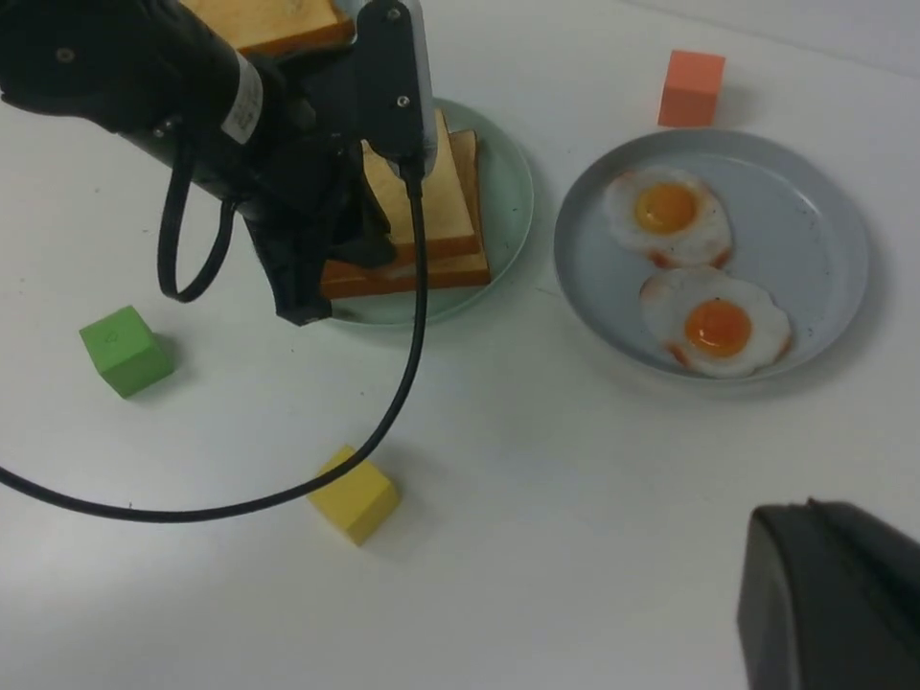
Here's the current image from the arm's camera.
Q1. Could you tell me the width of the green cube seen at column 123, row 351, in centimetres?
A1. 3.7

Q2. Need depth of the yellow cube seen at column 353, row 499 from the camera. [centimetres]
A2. 45.3

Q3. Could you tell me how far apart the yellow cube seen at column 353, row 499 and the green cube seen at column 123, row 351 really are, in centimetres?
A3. 16.7

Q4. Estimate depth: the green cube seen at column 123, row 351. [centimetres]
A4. 50.3

